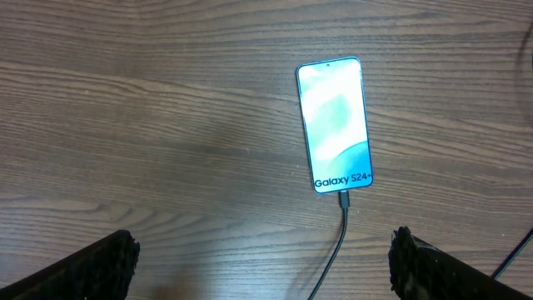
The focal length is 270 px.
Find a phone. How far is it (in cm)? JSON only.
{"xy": [330, 79], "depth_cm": 31.9}
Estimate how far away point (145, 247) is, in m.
0.351
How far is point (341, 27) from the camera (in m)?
0.321
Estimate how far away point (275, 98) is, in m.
0.330
